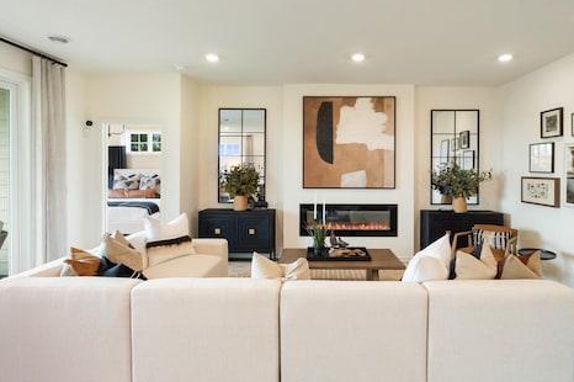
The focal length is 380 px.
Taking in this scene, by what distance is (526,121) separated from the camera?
4.69 metres

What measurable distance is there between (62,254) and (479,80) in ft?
19.0

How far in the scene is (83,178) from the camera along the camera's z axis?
522 cm

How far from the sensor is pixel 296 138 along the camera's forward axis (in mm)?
5475

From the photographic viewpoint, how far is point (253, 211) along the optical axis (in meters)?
5.52

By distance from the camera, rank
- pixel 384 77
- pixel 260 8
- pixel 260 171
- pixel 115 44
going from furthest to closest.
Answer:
pixel 260 171 > pixel 384 77 > pixel 115 44 > pixel 260 8

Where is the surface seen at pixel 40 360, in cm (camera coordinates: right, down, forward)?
(-136, 93, 225)

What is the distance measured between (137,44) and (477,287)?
3.80m

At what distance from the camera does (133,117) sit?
5.17 meters

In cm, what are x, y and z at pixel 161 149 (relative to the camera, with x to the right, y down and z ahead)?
(-165, -56, 516)

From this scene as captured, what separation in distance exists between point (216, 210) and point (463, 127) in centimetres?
393

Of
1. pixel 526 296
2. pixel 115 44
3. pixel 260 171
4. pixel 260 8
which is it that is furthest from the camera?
pixel 260 171

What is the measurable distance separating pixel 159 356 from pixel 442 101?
5100mm

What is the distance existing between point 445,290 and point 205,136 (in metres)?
4.64

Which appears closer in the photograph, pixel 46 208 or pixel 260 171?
pixel 46 208

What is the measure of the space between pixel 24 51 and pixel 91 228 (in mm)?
2275

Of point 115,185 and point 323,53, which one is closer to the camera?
point 323,53

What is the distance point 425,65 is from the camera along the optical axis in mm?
4404

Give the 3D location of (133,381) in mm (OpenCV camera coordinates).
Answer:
(-841, 1052, 2212)

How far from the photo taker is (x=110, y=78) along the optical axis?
205 inches

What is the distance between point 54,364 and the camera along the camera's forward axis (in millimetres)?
2240

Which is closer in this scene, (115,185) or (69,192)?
(69,192)

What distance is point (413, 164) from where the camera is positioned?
5.36 meters
